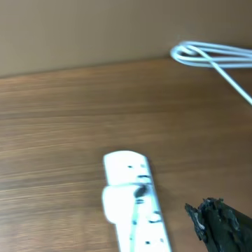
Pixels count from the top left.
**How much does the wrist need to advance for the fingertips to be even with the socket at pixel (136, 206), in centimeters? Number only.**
15.4

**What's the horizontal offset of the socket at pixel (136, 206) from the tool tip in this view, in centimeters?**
5.6 to the right

